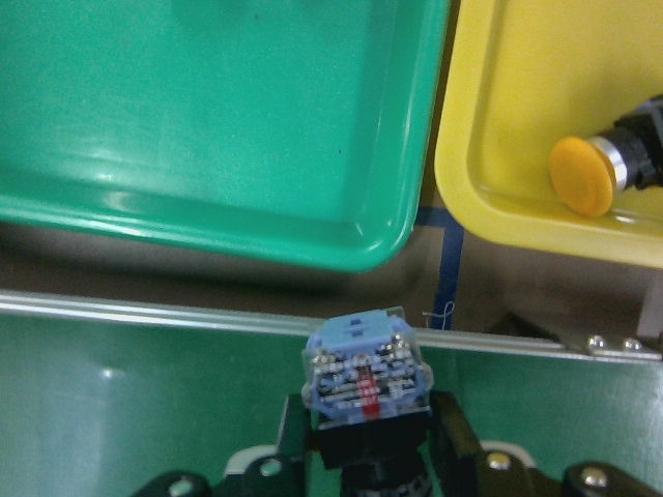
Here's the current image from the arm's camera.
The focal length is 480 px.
Camera-to-surface at (177, 348) range?
17.5 cm
Measure how far the surface at (490, 230) and the surface at (177, 348) are from each other.
14.1 cm
What's the straight distance from the surface at (646, 240) over to the surface at (334, 156)?
14.9 cm
what is distance between the surface at (42, 58) and the surface at (320, 285)
17.3 cm
what is distance of the surface at (490, 230) to the camera
21.6 cm
